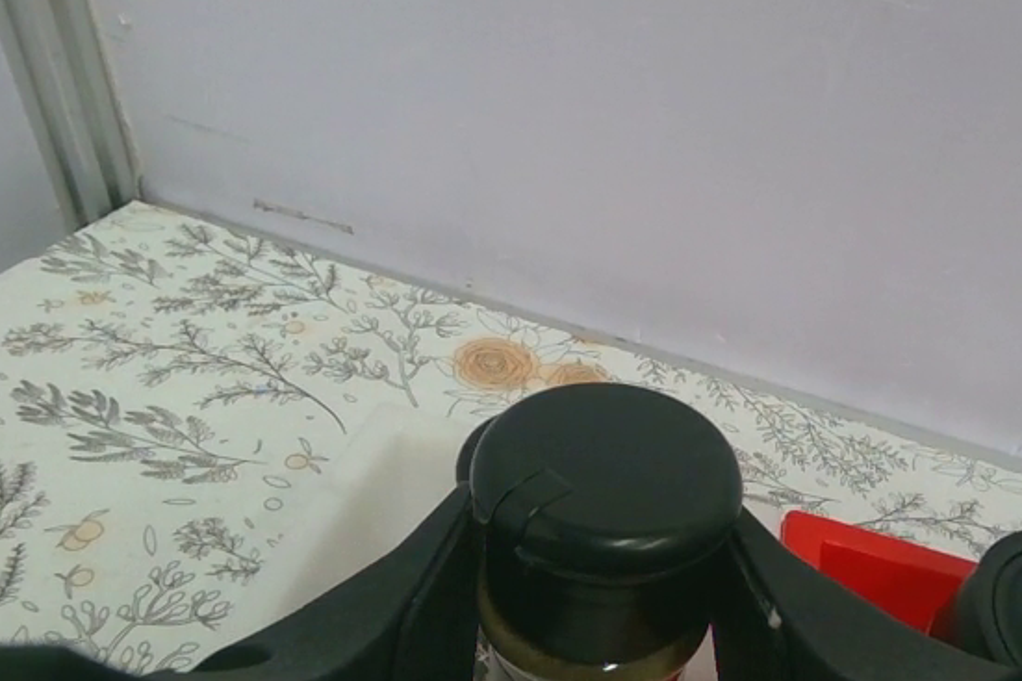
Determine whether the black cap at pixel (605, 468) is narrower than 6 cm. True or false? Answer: True
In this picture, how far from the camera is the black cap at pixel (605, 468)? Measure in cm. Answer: 11.8 cm
